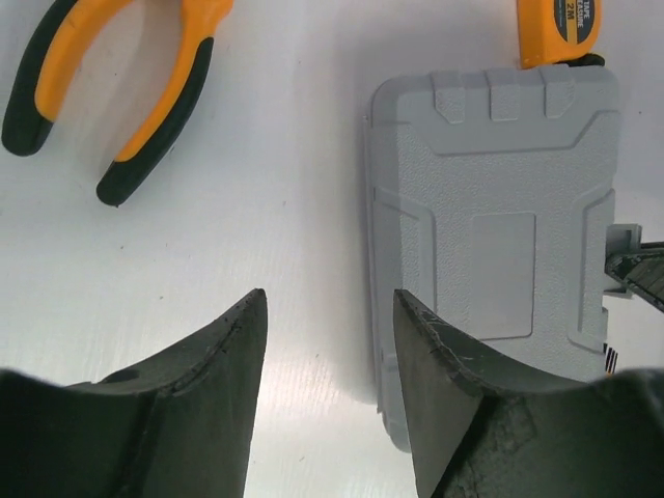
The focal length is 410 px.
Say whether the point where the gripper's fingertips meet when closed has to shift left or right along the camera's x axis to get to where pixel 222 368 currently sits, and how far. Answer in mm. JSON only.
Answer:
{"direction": "left", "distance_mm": 23}

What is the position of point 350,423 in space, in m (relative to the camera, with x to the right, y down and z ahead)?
(0.009, 0.108, 0.249)

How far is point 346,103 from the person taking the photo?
0.22 m

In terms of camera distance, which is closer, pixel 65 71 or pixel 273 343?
pixel 65 71

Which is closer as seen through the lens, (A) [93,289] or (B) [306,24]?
(A) [93,289]

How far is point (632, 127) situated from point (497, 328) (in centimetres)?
24.4

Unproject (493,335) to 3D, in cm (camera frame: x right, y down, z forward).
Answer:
(8.5, 4.6, 21.6)

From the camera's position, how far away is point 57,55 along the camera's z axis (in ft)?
0.49

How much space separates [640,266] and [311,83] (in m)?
0.20

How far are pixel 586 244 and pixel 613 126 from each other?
6.0 cm

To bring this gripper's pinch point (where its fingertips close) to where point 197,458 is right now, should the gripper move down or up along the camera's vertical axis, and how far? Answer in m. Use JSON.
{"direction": "down", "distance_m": 0.020}

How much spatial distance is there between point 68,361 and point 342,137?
0.564 feet

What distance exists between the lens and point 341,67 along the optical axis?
8.49 inches

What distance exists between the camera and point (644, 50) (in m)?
0.33

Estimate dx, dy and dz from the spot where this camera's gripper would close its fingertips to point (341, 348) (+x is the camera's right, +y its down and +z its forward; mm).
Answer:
(6, 39, 89)

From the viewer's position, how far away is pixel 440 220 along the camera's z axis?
0.20m

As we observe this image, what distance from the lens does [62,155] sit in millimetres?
168

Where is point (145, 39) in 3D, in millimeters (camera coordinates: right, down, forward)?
(-83, -92, 175)

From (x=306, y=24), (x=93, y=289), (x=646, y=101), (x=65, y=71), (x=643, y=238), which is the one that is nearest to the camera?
(x=65, y=71)

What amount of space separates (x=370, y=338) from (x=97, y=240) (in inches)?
6.15

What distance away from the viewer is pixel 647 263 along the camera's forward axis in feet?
0.67

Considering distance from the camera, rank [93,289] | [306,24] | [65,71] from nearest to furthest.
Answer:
1. [65,71]
2. [93,289]
3. [306,24]

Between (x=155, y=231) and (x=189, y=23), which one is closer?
(x=189, y=23)

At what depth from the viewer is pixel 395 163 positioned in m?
0.18

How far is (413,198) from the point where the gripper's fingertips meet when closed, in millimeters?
70

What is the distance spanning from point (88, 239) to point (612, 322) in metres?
0.41

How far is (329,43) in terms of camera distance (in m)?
0.21
